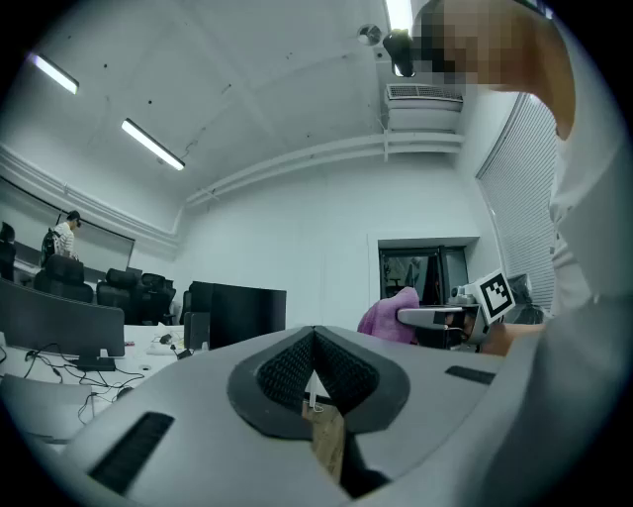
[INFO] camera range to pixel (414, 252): 1.65 metres
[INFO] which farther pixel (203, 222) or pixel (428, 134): Pixel (203, 222)
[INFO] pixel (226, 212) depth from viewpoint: 2.70 metres
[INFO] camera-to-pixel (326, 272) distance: 1.68 metres
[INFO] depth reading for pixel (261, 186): 2.52 metres
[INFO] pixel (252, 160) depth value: 2.48 metres
